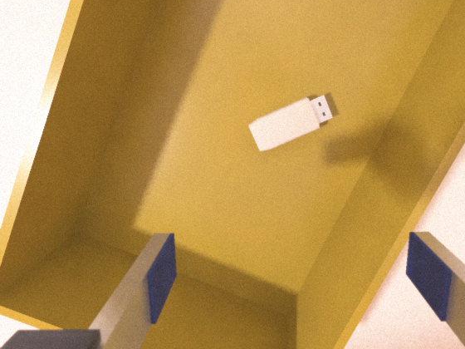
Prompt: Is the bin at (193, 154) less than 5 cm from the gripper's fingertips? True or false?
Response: False

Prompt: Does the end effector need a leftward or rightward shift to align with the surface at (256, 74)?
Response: Left

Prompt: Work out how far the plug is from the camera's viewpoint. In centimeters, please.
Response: 18.8 cm

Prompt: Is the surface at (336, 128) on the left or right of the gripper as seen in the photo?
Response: Right

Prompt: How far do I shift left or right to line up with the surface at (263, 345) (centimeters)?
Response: 0.9 cm left

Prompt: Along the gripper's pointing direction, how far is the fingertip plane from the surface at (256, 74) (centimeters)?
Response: 10.0 cm

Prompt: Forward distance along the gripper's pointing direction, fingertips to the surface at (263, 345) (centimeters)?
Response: 6.6 cm

